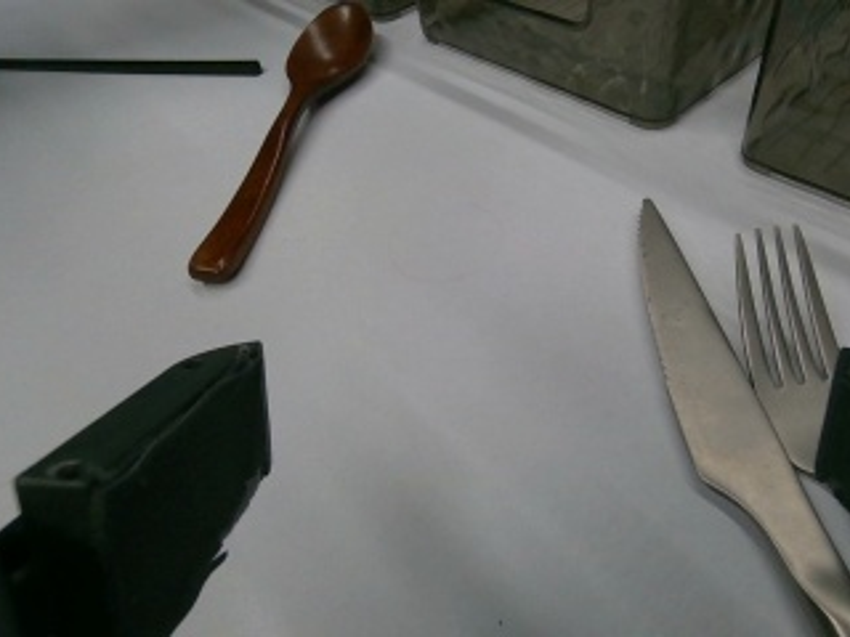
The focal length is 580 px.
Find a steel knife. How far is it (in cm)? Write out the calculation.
Position in the image: (705, 386)
Opposite edges: (690, 456), (763, 417)
Apparent span = sqrt((763 - 690)^2 + (456 - 417)^2) = 83 px
Real span ≈ 2.0 cm
Distance = focal length * real span / apparent span = 580 * 2.0 / 83 = 14.0 cm
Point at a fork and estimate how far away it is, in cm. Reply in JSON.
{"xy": [784, 319], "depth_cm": 15.8}
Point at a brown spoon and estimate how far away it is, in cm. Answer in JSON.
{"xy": [274, 147], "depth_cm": 23.1}
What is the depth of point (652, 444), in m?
0.14
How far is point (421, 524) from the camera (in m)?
0.14
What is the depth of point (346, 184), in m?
0.22
